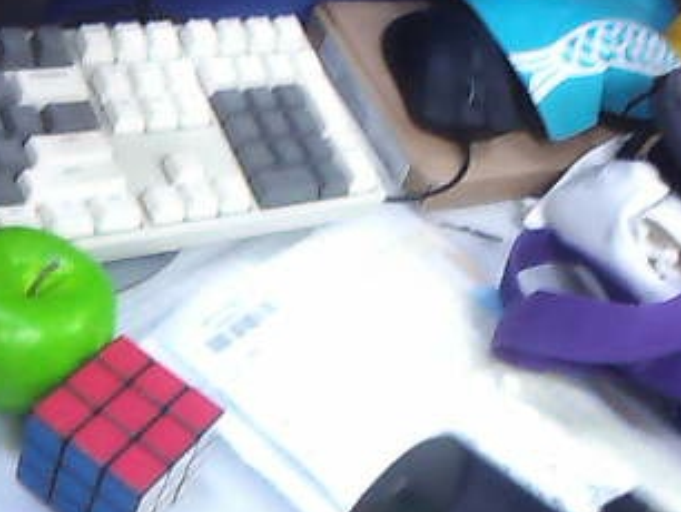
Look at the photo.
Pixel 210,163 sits 54.6 cm from the camera.
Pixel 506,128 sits 65.6 cm from the camera.
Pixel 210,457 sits 46.9 cm from the camera.
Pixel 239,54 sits 59.6 cm from the camera.
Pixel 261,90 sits 58.5 cm from the camera.
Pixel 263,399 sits 49.2 cm from the camera.
